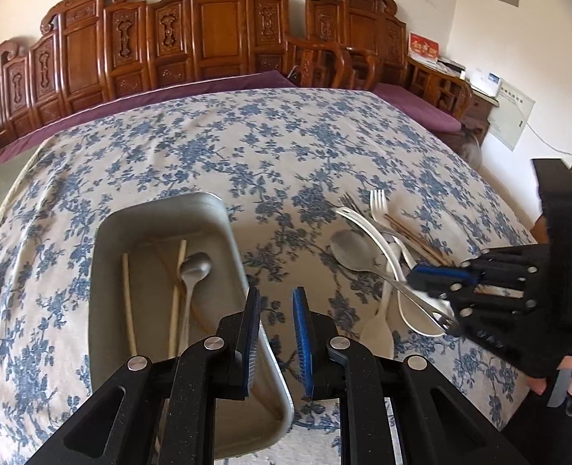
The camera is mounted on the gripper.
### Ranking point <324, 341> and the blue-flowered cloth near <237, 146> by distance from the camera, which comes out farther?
the blue-flowered cloth near <237, 146>

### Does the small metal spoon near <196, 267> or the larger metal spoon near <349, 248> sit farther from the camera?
the larger metal spoon

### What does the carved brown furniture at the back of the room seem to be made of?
It seems to be made of wood.

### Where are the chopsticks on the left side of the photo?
They are inside the grey tray.

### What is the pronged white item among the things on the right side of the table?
It is a fork.

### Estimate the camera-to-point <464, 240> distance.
0.29 m

